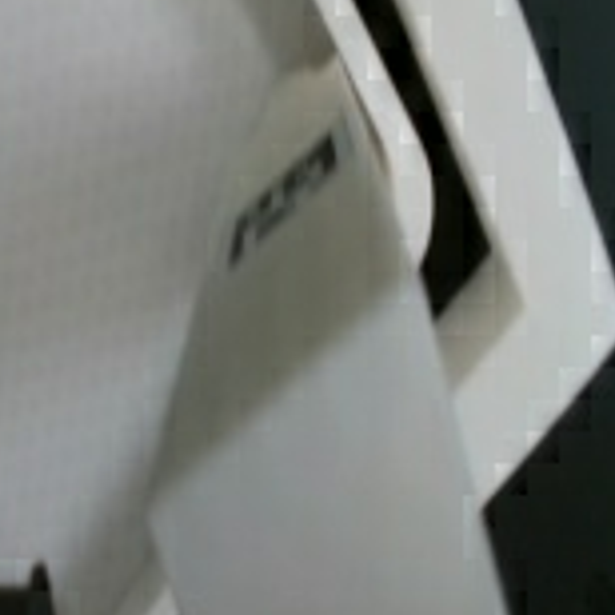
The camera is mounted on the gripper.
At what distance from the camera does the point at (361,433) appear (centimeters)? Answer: Approx. 6.2 cm.
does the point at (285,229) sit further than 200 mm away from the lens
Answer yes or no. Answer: No.
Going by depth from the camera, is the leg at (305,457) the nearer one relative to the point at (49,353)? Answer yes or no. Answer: Yes.
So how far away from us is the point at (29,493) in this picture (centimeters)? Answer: Approx. 20.4 cm.
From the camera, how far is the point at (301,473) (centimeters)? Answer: Approx. 6.3 cm.
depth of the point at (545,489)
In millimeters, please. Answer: Approx. 211 mm.
